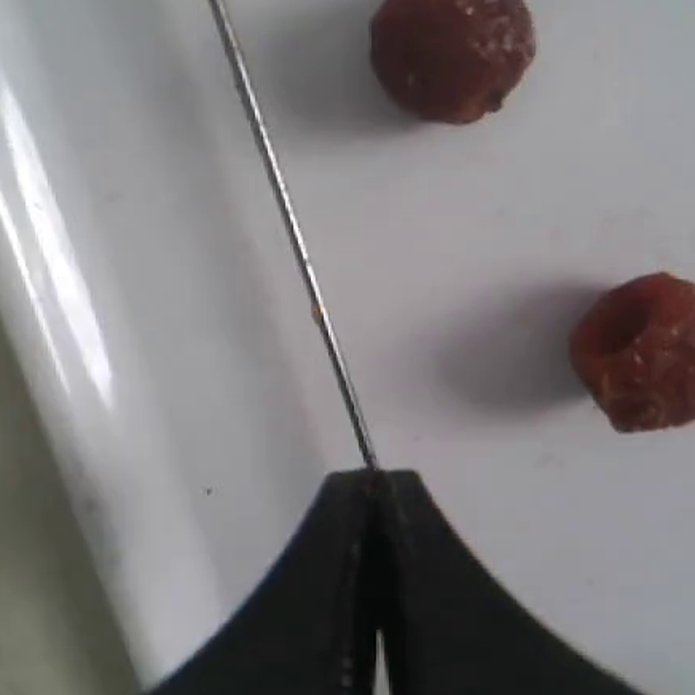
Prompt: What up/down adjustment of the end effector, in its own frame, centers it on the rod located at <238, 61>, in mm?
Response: It's 66 mm up.

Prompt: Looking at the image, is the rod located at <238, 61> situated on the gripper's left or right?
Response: Confirmed: left.

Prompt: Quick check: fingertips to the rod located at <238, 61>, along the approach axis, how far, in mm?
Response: 50 mm forward.

